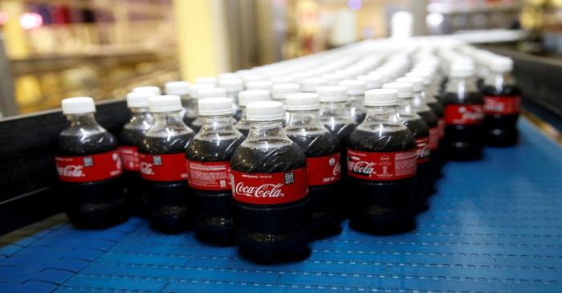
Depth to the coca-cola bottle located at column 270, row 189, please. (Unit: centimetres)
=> 51.9 centimetres
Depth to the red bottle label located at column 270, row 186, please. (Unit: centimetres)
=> 51.8 centimetres
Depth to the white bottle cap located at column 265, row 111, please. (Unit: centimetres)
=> 52.1 centimetres
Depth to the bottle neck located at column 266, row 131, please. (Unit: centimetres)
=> 54.6 centimetres
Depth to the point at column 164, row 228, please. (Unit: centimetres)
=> 63.2 centimetres
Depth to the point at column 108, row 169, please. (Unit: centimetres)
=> 64.0 centimetres
